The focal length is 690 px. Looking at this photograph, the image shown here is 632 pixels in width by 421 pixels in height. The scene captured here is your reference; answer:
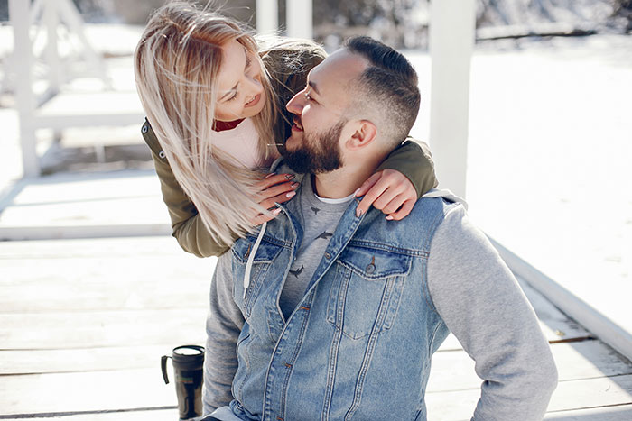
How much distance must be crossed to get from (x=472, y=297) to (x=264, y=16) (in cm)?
316

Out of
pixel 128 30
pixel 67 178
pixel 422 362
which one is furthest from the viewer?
pixel 128 30

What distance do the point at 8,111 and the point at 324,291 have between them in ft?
22.7

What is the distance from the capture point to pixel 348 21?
1332cm

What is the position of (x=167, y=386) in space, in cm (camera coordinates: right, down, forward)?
(-44, 52, 204)

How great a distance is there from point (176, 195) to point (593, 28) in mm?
11918

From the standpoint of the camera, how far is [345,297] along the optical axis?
4.13ft

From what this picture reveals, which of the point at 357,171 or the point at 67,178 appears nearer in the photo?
the point at 357,171

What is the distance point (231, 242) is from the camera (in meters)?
1.46

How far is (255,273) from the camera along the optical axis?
4.58ft

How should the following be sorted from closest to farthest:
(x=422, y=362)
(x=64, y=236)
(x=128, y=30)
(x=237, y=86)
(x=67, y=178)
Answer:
(x=422, y=362) → (x=237, y=86) → (x=64, y=236) → (x=67, y=178) → (x=128, y=30)

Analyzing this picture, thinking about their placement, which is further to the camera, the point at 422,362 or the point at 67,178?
the point at 67,178

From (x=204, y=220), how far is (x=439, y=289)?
0.53m

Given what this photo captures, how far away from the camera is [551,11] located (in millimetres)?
13492

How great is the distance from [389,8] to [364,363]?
495 inches

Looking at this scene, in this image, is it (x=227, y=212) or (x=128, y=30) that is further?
(x=128, y=30)

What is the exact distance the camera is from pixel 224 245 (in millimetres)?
1483

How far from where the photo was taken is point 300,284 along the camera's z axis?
134cm

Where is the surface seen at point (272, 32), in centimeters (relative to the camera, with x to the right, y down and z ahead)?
(-17, -69, 265)

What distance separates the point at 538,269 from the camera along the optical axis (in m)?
2.74

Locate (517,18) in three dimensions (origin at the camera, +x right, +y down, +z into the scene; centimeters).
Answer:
(392, -373, 1335)

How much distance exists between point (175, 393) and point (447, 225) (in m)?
1.16

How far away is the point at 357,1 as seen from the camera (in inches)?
521
